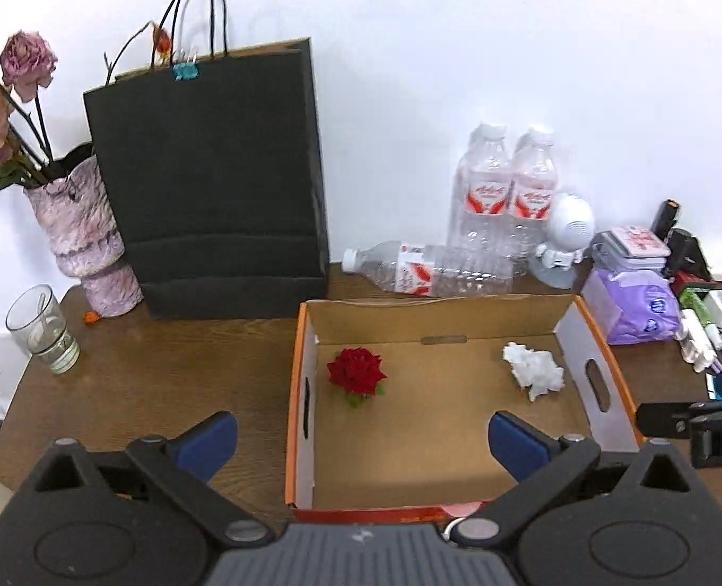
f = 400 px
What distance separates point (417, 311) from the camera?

44.1cm

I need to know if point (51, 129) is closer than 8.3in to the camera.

no

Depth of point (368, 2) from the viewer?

35.5cm

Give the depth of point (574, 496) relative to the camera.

7.1cm

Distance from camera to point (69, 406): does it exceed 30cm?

yes

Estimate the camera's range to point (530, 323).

46.1cm

